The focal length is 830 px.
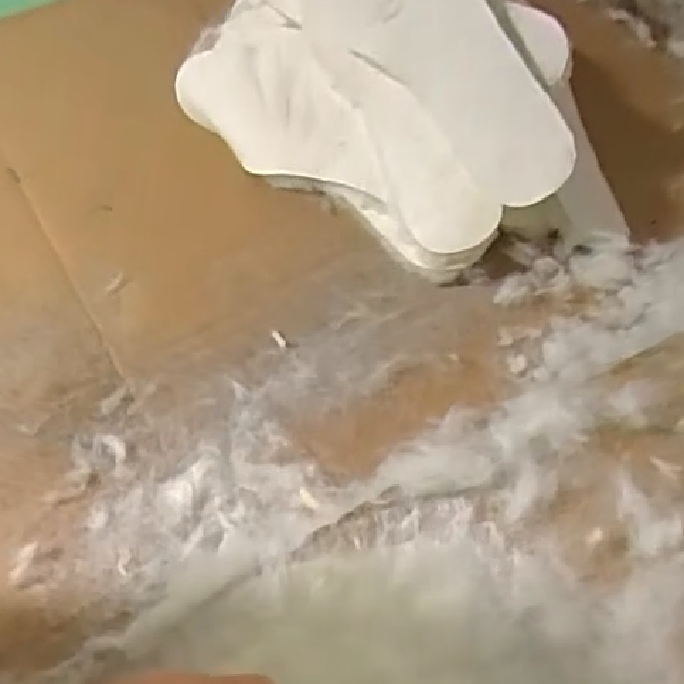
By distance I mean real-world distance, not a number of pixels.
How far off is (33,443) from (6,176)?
0.760 ft

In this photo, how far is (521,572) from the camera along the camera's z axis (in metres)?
0.406

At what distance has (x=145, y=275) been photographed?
57.5 centimetres

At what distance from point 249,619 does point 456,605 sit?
0.334 feet

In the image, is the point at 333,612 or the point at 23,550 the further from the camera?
the point at 23,550

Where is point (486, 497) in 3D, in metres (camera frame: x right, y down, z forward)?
(0.073, 0.079, 0.422)

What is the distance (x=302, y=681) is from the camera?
38.1 centimetres

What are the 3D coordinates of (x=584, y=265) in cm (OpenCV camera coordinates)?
(16.6, -5.2, 57.4)

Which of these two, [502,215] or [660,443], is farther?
[502,215]

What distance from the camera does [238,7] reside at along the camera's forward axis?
0.692 m

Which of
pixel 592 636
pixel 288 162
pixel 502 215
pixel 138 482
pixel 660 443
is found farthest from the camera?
pixel 288 162

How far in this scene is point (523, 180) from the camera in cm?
52.9

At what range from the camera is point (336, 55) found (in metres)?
0.601

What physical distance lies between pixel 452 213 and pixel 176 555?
10.89 inches

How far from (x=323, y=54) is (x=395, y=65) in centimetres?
6.2

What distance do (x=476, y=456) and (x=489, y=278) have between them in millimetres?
186

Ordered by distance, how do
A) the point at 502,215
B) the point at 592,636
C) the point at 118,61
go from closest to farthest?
the point at 592,636
the point at 502,215
the point at 118,61

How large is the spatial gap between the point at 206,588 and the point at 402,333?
214 mm

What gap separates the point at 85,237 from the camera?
59.8 cm

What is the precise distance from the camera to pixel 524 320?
0.544 meters

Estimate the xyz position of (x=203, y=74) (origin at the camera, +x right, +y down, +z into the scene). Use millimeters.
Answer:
(-108, -208, 644)

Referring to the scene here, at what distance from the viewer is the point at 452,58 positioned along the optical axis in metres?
0.555

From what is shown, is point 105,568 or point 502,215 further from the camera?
point 502,215
